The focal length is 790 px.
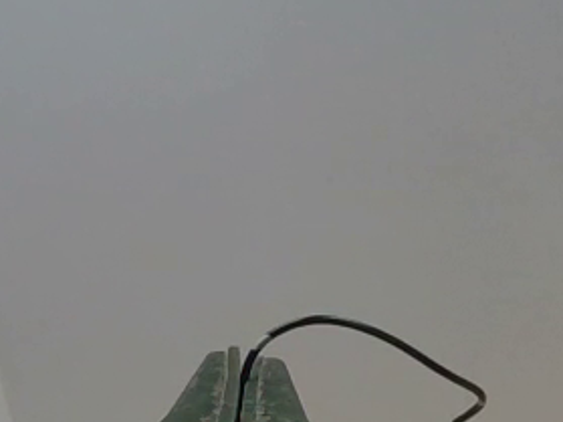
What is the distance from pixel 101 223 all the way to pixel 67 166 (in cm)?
5.7

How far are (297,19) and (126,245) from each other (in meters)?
0.243

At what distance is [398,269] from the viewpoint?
69.1 cm

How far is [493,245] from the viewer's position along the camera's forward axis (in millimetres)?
684

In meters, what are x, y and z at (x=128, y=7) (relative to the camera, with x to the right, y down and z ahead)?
(-0.128, -0.168, 0.672)

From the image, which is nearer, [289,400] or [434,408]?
[289,400]

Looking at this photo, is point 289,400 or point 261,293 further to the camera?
point 261,293

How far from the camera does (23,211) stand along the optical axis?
0.701 meters

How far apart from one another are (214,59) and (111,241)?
7.15 inches

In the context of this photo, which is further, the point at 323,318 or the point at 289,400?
the point at 323,318

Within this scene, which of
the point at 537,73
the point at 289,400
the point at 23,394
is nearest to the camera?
the point at 289,400

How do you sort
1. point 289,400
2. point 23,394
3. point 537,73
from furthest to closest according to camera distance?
point 23,394, point 537,73, point 289,400

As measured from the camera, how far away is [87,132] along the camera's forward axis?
0.689 m

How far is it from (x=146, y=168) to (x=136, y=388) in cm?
20.3

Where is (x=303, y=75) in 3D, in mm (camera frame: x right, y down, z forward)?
(18, -111, 672)

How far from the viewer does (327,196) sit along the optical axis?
0.685 m

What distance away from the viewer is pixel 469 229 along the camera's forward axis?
2.240ft

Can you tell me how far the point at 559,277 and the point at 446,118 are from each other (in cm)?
17.1

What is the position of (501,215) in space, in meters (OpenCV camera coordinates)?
(0.188, 0.004, 0.679)

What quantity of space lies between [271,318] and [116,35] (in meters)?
0.276

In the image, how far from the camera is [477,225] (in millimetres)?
682

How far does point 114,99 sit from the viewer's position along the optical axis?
68.4cm

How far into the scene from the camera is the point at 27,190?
69.8 cm
